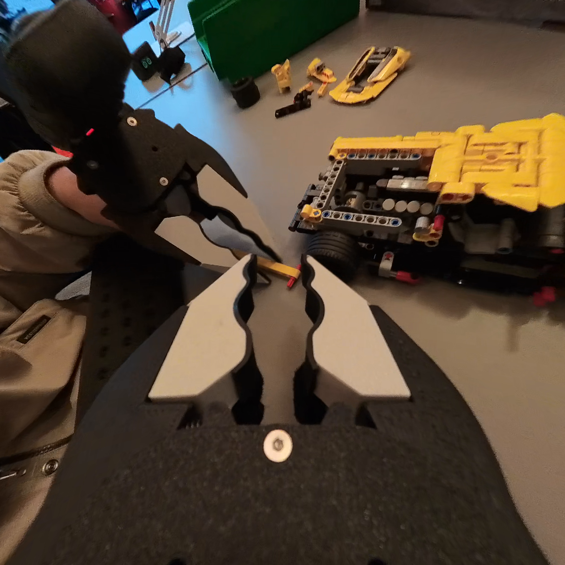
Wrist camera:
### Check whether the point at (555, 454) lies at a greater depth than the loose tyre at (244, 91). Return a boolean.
false

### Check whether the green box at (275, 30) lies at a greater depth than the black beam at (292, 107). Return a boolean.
true

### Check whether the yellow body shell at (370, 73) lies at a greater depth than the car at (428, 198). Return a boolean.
true

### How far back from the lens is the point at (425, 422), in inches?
Close to 2.2in.

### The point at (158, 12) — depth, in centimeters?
I'd estimate 119.7cm.

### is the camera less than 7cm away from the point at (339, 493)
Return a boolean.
true

